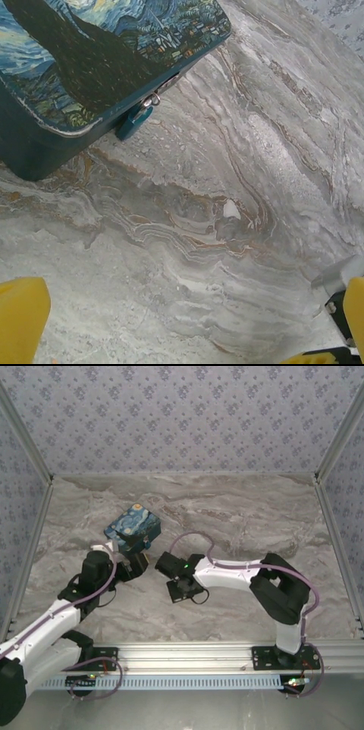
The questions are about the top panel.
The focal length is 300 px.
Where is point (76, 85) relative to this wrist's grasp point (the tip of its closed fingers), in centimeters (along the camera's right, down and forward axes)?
(-5.1, -7.8, 4.0)

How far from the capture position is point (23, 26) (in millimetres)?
126

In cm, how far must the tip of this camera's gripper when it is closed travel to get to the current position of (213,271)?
15.3

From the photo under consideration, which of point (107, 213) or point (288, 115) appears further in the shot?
point (288, 115)

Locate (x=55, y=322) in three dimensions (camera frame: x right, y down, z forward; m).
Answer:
(-0.071, 0.078, 0.166)

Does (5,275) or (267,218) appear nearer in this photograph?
(5,275)

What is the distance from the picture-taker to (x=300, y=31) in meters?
0.49

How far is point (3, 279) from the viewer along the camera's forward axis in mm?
159

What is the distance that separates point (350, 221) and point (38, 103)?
0.41 meters

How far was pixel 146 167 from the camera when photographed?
0.762ft

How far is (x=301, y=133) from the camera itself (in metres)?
0.39

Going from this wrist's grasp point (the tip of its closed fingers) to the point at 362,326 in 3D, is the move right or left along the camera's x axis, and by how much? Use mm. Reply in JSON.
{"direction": "right", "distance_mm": 48}

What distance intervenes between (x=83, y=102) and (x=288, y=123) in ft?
1.01

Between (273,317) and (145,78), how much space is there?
0.23 m

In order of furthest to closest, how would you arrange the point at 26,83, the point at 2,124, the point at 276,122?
the point at 276,122 → the point at 2,124 → the point at 26,83

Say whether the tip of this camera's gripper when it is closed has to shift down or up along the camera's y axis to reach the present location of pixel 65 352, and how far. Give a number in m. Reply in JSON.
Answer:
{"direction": "down", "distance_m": 0.059}

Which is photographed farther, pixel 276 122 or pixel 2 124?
pixel 276 122

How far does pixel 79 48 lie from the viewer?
13.9 cm

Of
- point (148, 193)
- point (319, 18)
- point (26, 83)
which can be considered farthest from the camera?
point (319, 18)

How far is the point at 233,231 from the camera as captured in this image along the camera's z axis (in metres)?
0.27

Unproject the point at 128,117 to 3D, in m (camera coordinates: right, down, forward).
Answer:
(-0.036, -0.044, 0.205)

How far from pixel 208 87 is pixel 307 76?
23.6 cm

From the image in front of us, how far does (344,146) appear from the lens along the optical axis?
18.09 inches

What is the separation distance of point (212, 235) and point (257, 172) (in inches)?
3.84

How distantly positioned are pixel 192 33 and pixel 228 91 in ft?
0.45

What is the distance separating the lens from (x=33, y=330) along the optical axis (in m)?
0.09

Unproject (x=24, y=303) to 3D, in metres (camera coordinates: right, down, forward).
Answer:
(-0.044, 0.034, 0.083)
